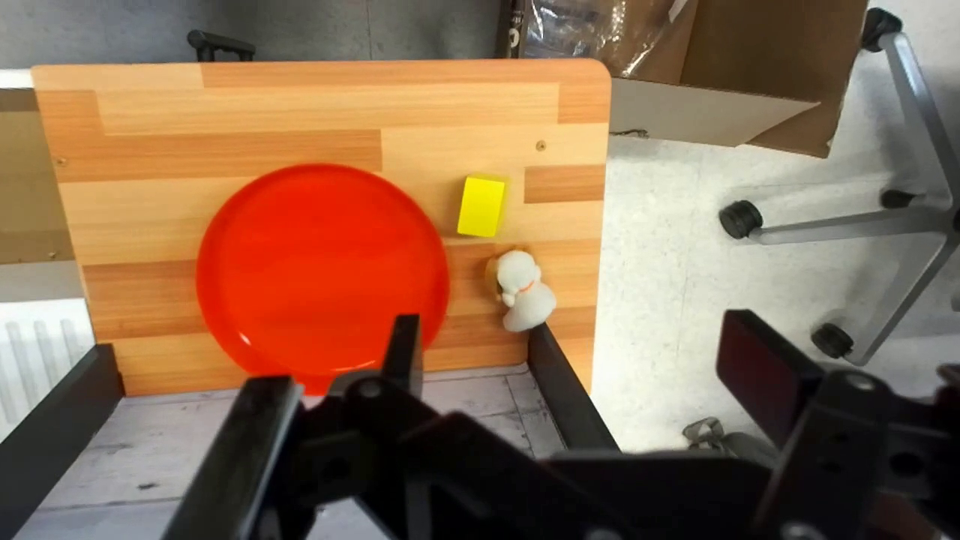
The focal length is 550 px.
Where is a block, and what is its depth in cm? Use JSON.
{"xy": [482, 207], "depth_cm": 40.1}
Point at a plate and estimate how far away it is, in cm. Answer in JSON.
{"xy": [323, 262], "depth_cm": 41.9}
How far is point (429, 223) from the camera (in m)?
0.402
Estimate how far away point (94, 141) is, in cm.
37.3
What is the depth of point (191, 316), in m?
0.421
